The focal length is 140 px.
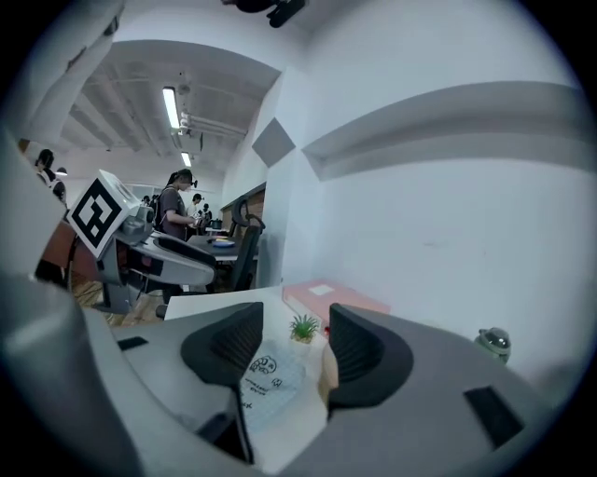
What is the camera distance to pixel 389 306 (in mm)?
411

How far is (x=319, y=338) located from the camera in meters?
0.33

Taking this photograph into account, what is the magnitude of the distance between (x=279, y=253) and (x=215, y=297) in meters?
0.42

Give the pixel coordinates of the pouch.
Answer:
(267, 376)

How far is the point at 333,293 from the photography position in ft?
1.62

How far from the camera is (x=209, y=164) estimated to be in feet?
13.36

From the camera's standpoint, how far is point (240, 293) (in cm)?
52.1

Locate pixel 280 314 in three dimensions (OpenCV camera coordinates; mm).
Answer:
(-56, 269, 431)

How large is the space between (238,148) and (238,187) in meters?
1.58

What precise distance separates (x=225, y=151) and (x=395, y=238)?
480.4 centimetres

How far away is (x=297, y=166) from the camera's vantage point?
0.74 metres

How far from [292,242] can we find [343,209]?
1.071 feet

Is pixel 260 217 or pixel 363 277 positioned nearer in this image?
pixel 363 277

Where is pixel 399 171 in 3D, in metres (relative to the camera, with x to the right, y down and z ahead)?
(0.406, -0.247, 0.459)

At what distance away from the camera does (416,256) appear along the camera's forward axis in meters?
0.40

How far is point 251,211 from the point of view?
2102 mm

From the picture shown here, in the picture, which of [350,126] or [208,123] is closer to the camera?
[350,126]

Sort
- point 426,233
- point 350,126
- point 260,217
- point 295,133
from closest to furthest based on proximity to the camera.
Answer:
point 426,233 < point 350,126 < point 295,133 < point 260,217
